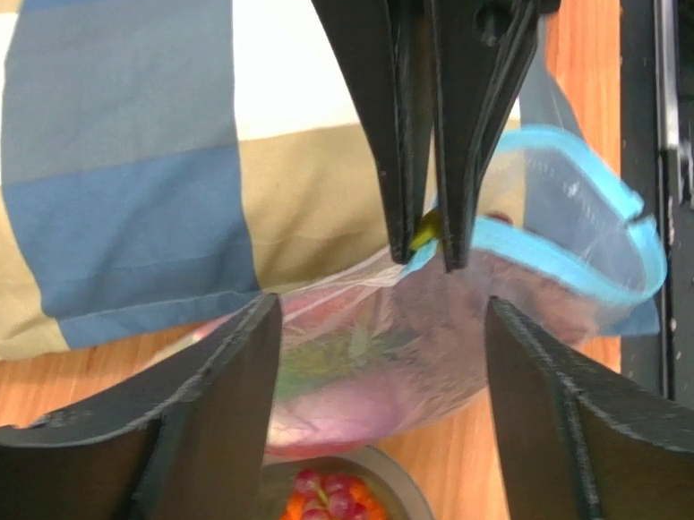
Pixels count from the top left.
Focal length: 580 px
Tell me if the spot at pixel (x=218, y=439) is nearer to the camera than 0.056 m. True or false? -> false
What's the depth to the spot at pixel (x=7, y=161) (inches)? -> 15.9 in
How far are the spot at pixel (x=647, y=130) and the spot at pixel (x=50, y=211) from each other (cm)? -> 49.3 cm
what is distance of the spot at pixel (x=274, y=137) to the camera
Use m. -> 0.393 m
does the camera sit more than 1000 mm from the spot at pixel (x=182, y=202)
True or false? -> false
